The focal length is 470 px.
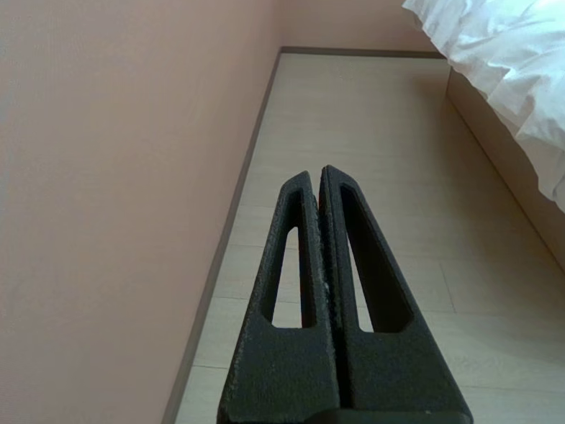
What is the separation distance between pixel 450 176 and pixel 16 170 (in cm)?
143.8

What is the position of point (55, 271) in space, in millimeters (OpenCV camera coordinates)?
(-199, 52, 409)

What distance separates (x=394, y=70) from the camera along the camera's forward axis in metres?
2.60

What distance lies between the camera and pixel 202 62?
35.34 inches

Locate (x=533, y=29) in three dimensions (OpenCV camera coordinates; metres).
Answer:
(0.498, -0.362, 0.926)

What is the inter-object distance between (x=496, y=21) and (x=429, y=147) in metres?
0.65

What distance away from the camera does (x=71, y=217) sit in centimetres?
43.2

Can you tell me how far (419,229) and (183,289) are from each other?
71.6cm

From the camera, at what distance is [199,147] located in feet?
2.99

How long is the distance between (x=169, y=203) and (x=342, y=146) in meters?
1.10

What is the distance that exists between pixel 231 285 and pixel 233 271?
0.05 meters

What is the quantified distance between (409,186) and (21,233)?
1.30m

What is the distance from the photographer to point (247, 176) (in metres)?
1.53

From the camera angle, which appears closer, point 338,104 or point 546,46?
point 546,46

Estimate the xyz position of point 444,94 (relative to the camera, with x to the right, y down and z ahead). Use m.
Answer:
(0.784, -0.568, 2.267)

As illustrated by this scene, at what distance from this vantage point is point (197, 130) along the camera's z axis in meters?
0.89

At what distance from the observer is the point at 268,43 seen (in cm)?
202.9

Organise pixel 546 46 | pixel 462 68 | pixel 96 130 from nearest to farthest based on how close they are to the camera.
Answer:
1. pixel 96 130
2. pixel 546 46
3. pixel 462 68

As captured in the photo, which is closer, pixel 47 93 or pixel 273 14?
pixel 47 93

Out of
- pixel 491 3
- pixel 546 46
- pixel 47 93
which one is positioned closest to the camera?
pixel 47 93

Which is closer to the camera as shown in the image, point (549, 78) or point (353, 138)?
point (549, 78)

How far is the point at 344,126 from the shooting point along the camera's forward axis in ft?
6.25

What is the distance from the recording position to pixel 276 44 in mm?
2418
